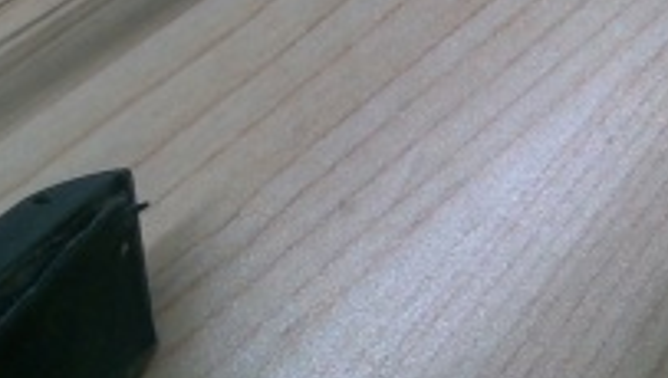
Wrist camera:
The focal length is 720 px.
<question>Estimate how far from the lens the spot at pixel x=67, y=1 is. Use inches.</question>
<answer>around 5.0 inches</answer>
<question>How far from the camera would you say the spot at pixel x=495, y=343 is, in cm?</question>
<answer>around 9.4 centimeters</answer>
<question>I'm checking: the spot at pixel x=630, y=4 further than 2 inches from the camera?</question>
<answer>yes</answer>
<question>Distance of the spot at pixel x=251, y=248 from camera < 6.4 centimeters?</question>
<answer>no</answer>
